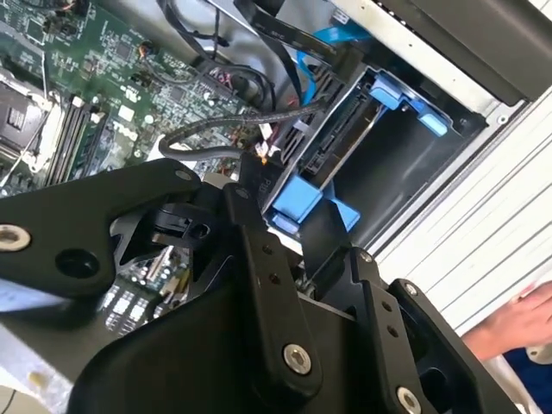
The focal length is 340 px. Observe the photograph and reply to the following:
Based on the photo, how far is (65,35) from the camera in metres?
0.309

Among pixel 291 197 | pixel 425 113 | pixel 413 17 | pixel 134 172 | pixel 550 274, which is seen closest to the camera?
pixel 134 172

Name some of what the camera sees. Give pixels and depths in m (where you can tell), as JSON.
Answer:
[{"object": "black wire", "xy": [229, 121]}, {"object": "disk", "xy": [335, 144], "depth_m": 0.201}]

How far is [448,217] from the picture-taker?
38.4 centimetres

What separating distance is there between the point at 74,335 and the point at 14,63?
37.3 centimetres

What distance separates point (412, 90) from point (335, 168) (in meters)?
0.060

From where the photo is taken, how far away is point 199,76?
310 millimetres

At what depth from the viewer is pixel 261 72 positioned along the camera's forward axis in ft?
1.045

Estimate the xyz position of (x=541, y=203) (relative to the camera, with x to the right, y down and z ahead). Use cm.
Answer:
(28.7, -0.3, 36.4)

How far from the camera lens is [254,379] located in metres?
0.064

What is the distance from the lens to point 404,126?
0.835 ft

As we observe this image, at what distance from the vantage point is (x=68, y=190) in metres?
0.081

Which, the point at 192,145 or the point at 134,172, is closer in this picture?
the point at 134,172

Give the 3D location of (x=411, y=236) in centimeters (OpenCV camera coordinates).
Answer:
(16.1, 3.7, 40.1)

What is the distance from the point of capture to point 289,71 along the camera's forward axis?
0.719 feet

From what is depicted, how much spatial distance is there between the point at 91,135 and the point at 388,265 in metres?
0.363

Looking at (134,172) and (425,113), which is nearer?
(134,172)

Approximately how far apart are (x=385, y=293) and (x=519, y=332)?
63.3 cm
